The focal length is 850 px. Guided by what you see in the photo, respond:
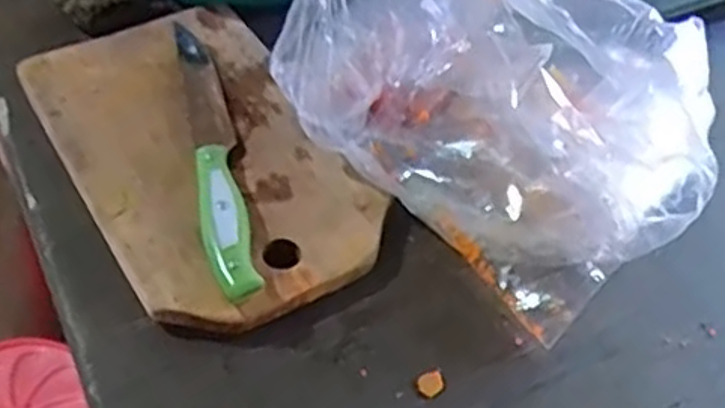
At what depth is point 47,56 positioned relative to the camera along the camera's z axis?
0.579 metres

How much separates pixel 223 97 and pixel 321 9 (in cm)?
10.3

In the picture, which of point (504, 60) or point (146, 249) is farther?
point (504, 60)

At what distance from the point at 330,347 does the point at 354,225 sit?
75mm

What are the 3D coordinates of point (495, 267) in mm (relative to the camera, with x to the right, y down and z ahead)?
(74, 35, 480)

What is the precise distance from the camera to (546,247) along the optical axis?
18.51 inches

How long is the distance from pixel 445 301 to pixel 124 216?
18.9cm

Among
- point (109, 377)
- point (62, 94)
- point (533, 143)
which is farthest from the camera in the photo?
point (62, 94)

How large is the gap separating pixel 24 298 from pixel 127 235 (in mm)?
991

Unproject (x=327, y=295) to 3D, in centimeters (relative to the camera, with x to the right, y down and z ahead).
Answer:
(-1.9, 5.0, 46.9)

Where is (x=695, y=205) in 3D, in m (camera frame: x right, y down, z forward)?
(0.177, 0.000, 0.455)

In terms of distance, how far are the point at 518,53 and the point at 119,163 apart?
0.843 feet

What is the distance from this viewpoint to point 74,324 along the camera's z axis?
45.1 cm

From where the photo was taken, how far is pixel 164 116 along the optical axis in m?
0.553

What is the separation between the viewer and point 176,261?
0.464 meters

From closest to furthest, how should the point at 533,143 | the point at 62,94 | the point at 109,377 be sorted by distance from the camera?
the point at 109,377 → the point at 533,143 → the point at 62,94

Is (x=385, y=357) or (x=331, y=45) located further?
(x=331, y=45)

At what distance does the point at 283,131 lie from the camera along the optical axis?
54.3 cm

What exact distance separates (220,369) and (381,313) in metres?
0.091

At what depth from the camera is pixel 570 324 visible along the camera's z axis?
1.493 feet

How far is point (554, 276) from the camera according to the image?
0.462m

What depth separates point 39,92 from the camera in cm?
55.5
